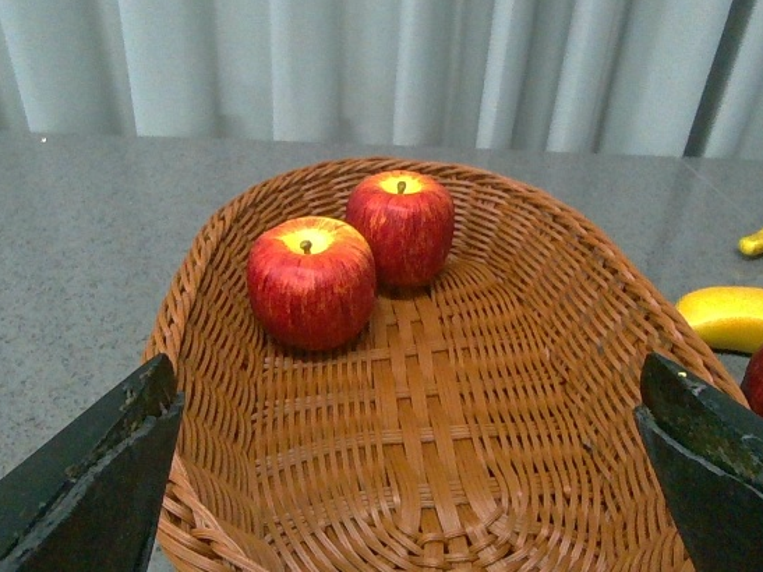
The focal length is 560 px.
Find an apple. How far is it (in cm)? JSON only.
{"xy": [310, 265], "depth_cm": 28.1}
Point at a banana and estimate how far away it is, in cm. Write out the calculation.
Position in the image: (734, 317)
Edges: (735, 286), (735, 350)
Span in the image = 350 − 286 = 64 px
Actual span ≈ 3.9 cm
Depth = focal length × actual span ÷ span in the image = 560 × 3.9 ÷ 64 = 34.1 cm
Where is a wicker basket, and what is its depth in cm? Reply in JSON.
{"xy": [467, 440], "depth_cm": 26.3}
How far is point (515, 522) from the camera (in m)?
0.227
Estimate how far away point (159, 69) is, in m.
0.620
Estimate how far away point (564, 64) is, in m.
0.614
